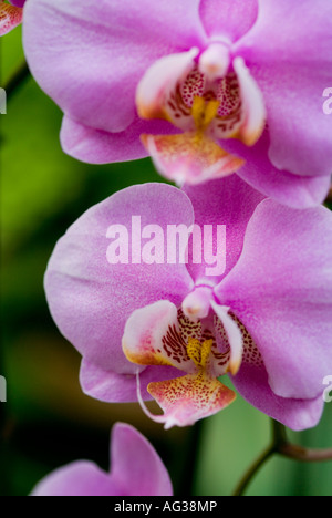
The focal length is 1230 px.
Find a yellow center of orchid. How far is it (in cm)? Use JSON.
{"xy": [204, 112], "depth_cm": 34.3}
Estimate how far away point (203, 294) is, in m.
0.368
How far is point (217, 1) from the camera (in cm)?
35.1
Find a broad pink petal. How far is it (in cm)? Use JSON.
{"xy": [107, 283], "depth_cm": 36.7}
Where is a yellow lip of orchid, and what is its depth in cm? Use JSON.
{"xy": [200, 113], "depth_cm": 34.3}
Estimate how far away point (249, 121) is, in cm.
33.3
